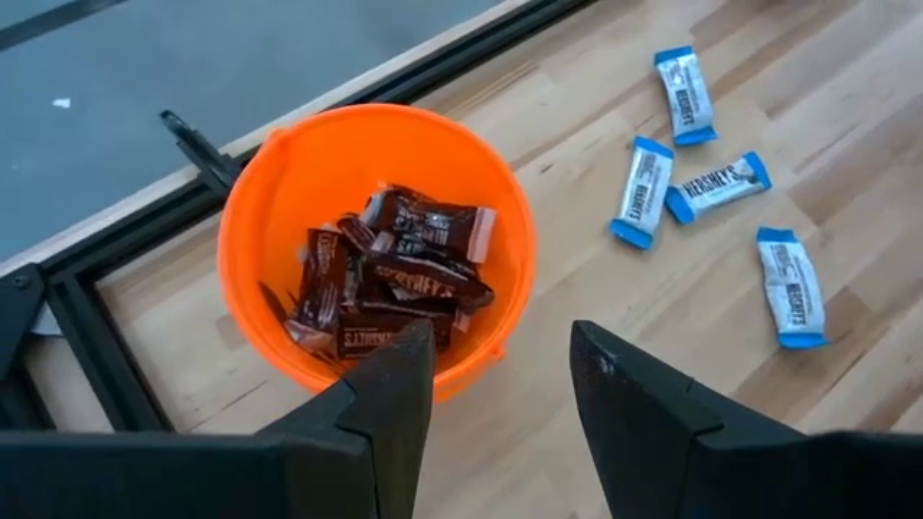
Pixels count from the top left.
the orange cup near x=247, y=216 distance from fingertips = 173 mm
